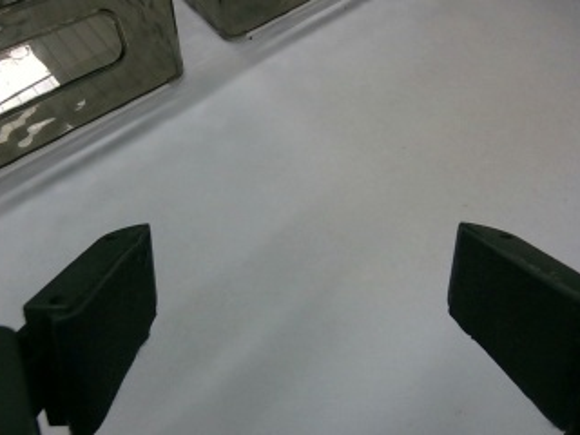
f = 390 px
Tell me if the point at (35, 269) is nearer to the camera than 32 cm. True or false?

true

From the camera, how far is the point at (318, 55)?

~25.6 cm

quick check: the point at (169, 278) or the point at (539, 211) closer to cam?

the point at (169, 278)

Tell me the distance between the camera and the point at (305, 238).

~20.0 cm

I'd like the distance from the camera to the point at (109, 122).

~21.9 cm

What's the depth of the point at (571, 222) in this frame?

~21.8 cm

